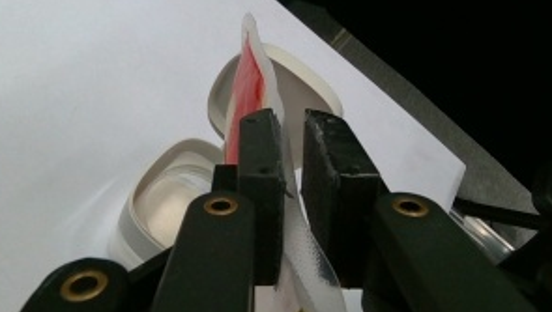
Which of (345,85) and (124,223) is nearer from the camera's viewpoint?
(124,223)

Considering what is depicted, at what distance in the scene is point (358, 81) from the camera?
503 millimetres

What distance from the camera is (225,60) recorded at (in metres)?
0.427

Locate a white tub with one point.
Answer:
[165, 202]

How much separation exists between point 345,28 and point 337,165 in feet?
4.075

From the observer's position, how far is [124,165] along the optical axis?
0.331 meters

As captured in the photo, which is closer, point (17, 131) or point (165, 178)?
point (165, 178)

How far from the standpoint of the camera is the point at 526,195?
161.1 centimetres

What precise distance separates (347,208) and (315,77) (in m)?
0.143

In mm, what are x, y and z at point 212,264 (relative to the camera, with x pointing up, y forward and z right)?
(-16, 61, -10)

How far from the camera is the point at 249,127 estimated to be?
10.0 cm

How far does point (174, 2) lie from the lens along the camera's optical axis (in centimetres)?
43.1

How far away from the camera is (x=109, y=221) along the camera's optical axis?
1.006ft

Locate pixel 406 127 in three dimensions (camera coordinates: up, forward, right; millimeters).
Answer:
(35, 504, 158)

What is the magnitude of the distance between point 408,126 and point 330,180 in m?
0.452

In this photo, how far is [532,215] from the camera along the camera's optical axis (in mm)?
1384

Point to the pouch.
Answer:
[255,90]

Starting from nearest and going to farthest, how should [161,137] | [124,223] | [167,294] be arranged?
[167,294], [124,223], [161,137]

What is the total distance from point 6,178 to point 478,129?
1.290 meters
